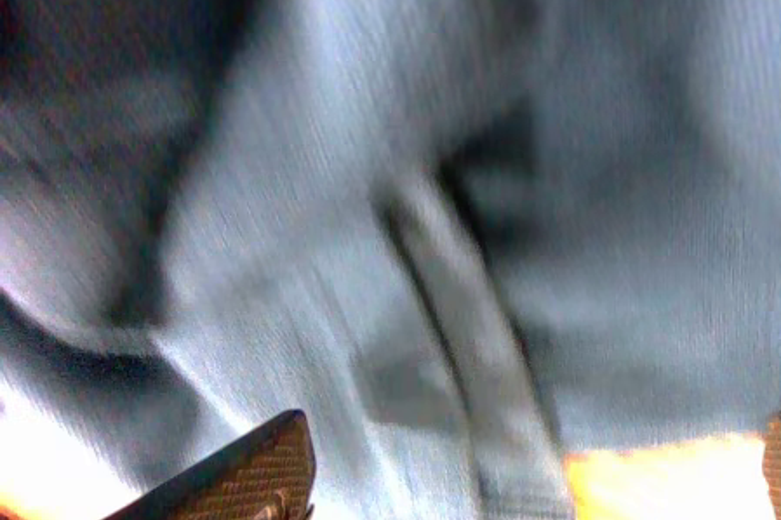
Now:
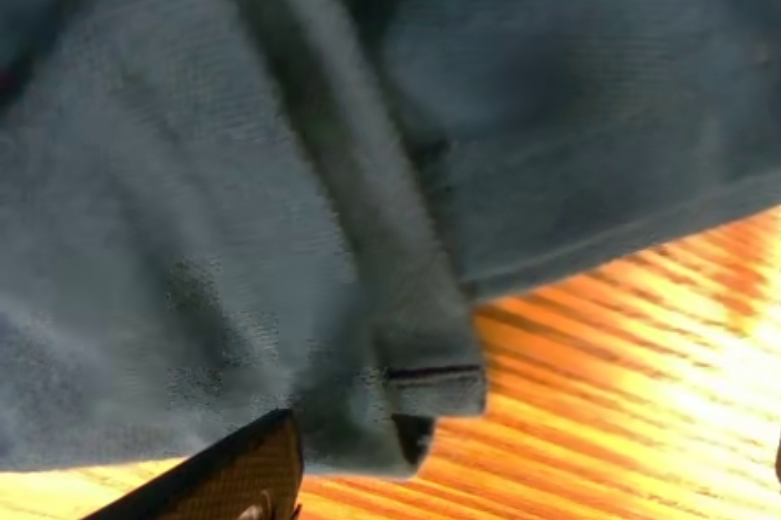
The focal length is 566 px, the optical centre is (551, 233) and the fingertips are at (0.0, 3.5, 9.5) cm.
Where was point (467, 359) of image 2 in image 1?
[560, 509]
